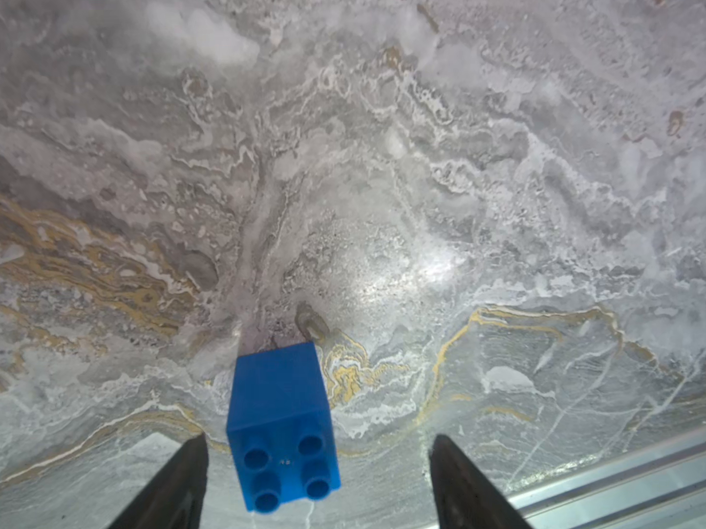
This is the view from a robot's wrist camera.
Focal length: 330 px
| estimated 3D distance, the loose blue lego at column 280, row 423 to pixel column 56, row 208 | 98 millimeters. |
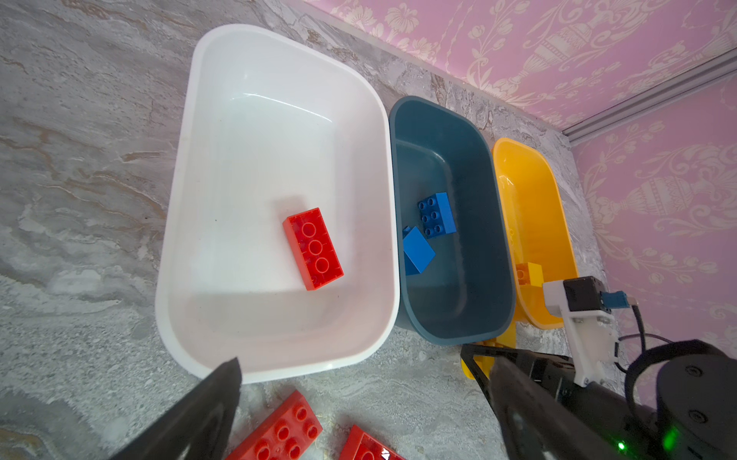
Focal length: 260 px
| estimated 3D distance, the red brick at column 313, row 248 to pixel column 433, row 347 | 184 millimeters. |
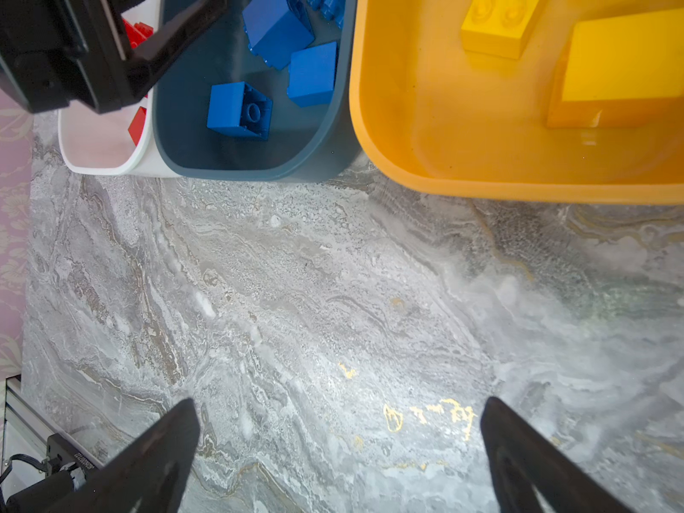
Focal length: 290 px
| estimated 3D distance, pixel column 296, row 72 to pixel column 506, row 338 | 219 millimeters. |
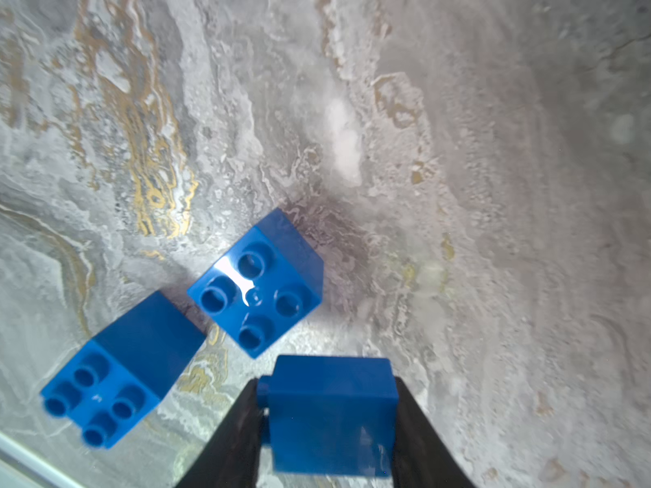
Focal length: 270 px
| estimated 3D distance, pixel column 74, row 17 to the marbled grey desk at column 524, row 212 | 196 millimeters. |
